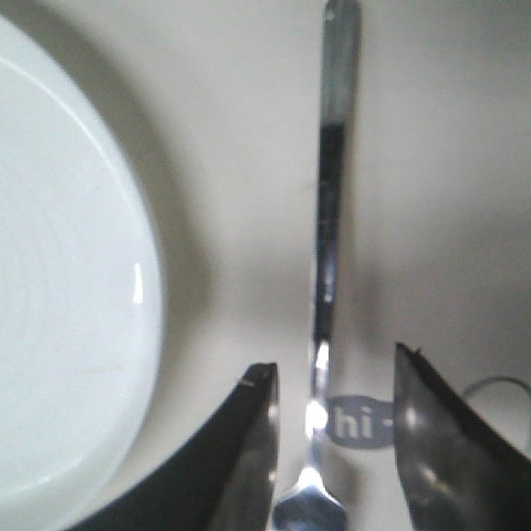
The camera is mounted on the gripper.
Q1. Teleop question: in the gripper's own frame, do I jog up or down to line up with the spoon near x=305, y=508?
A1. Down.

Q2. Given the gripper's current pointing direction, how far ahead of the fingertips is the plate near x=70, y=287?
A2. 6.1 centimeters.

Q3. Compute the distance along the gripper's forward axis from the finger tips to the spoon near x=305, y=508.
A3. 3.0 centimeters.

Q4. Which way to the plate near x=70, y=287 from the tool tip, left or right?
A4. Left.

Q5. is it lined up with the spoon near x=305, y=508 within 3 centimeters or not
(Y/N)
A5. N.

